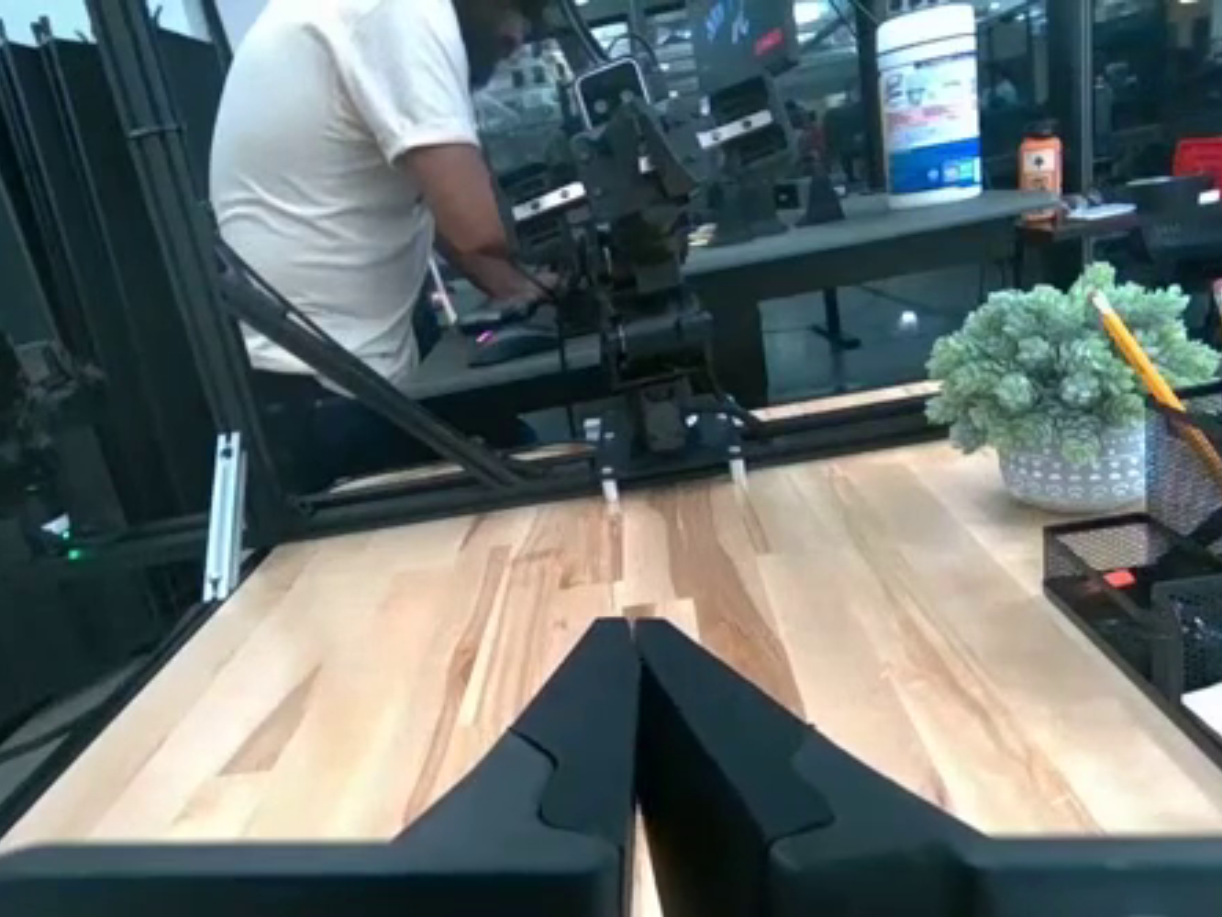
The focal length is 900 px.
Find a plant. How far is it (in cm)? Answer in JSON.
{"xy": [1041, 386], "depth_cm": 50.3}
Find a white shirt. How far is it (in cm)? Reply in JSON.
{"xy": [361, 53], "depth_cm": 103.3}
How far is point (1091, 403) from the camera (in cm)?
48.6
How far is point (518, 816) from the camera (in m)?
0.061
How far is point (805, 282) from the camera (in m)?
1.009
